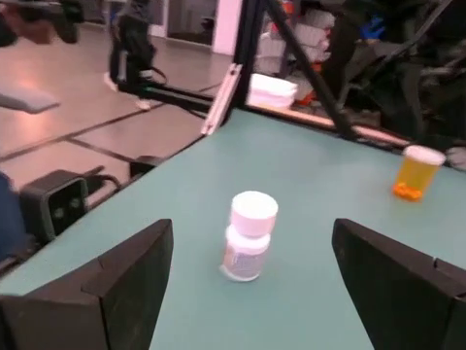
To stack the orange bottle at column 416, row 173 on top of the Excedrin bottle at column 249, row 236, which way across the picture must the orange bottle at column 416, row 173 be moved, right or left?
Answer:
Left.
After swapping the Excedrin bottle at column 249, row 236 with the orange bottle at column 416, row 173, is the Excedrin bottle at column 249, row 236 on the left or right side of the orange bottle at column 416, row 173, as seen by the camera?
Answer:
Right.
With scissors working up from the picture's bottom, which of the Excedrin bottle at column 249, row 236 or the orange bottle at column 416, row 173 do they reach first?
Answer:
The Excedrin bottle.
